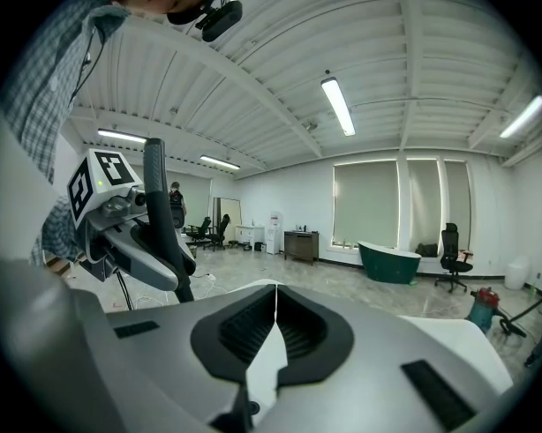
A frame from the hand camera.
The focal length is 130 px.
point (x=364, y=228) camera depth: 2.92 m
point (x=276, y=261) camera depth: 3.43 m
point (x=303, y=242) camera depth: 3.26 m
